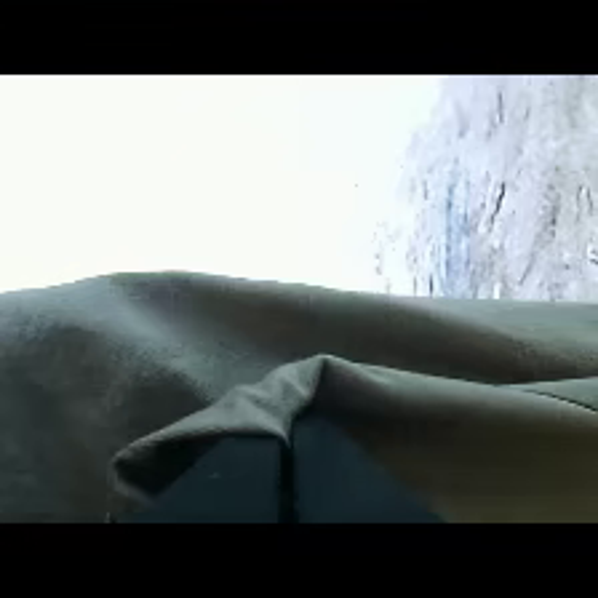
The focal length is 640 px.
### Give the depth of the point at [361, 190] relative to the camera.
9.9 inches from the camera.

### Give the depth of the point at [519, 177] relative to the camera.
10.4 inches from the camera.

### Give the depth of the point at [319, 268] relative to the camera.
9.7 inches from the camera.

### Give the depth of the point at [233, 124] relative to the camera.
9.7 inches from the camera.

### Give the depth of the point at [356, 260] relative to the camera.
9.8 inches from the camera.

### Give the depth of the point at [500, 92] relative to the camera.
10.4 inches from the camera.

